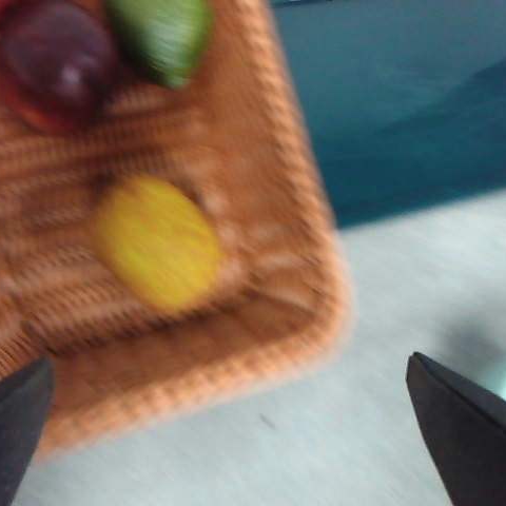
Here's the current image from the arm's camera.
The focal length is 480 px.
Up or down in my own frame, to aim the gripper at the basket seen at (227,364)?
Down.
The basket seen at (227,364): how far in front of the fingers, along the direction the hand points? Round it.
9cm.
